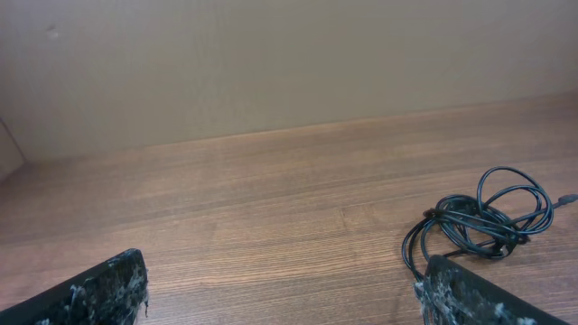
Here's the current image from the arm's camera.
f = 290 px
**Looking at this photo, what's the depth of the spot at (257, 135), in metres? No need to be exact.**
0.61 metres

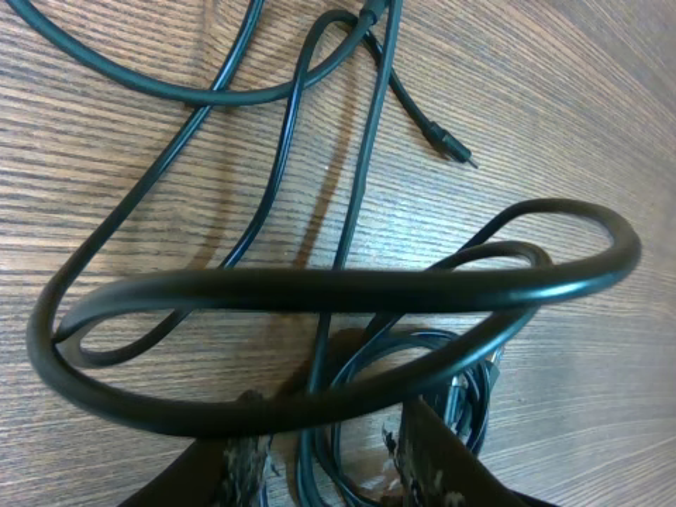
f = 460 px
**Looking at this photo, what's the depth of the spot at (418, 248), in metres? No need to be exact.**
0.19 metres

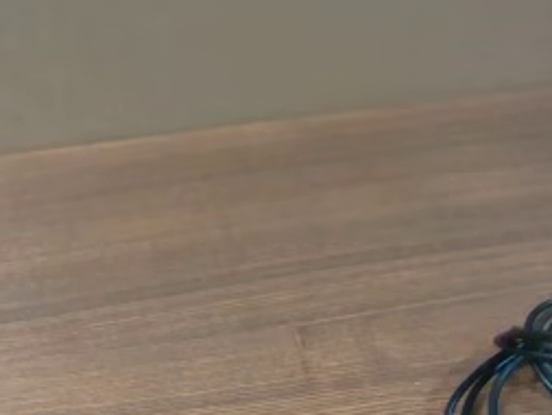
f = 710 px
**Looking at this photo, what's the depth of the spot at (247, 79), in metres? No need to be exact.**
0.61 metres

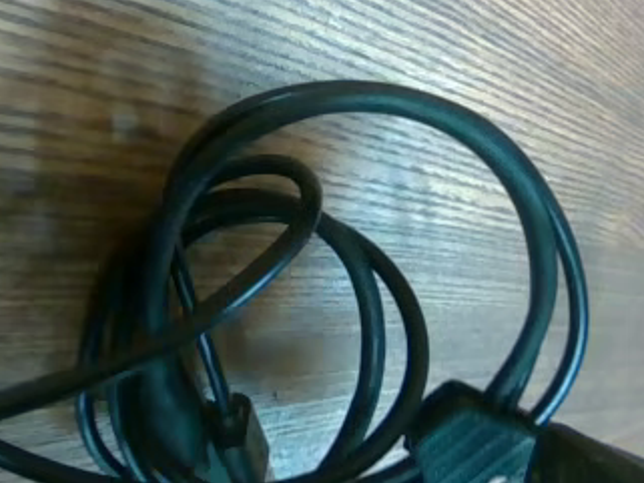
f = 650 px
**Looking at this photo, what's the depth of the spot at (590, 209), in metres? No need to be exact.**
0.27 metres

